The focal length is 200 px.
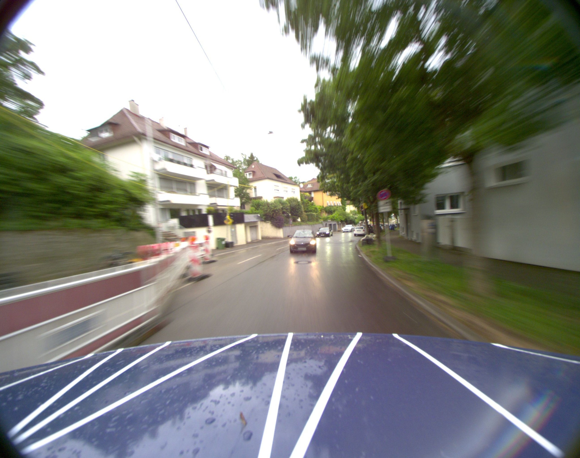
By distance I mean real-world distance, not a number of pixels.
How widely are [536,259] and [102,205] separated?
16571mm

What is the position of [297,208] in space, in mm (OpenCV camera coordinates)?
(1128, -3982, 36139)

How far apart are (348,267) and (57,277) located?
1128 centimetres

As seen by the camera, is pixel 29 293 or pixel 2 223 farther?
pixel 2 223

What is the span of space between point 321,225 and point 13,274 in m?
42.3

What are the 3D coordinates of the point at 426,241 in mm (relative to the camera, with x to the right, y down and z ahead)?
(4724, 356, 7095)

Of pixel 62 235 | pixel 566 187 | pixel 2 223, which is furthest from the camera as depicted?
pixel 62 235

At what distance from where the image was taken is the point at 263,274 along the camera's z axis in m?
7.55

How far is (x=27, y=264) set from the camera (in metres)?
7.08

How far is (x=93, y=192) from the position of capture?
970 cm

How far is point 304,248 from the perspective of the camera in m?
13.1

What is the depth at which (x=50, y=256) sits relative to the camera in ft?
25.4

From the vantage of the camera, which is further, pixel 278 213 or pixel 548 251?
pixel 278 213

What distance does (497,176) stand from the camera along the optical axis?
6976 millimetres

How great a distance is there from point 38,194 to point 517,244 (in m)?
16.3

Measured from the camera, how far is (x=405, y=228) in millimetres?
18993

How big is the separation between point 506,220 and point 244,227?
65.5 ft

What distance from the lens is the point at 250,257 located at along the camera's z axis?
1266 cm

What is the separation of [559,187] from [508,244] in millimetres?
2139

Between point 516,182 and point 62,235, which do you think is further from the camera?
point 62,235

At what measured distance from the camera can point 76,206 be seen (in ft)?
28.8

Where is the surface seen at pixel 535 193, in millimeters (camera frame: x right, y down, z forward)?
(6781, -1044, 5645)

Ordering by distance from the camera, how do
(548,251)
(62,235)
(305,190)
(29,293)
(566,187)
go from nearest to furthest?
(566,187) < (548,251) < (29,293) < (62,235) < (305,190)
